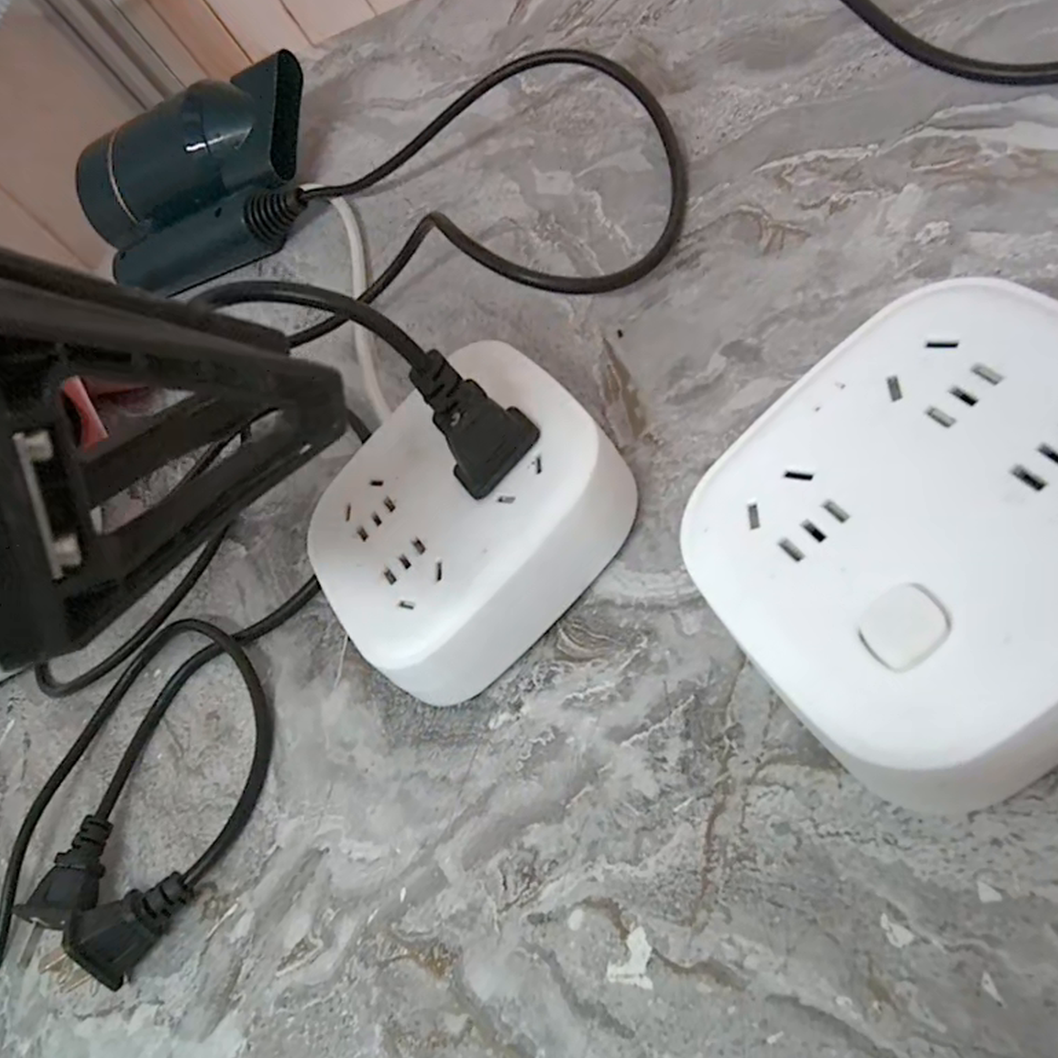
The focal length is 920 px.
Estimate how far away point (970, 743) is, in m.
0.176
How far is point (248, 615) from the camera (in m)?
0.379
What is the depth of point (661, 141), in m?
0.364
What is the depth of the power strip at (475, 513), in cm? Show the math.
Real size ≈ 9.6 cm
Opposite edges: (351, 638), (582, 407)
Size in pixels = √((582 - 351)² + (638 - 407)²) = 327 px
Distance from the camera = focal length · real size / size in pixels = 920 · 9.6 / 327 = 27.0 cm
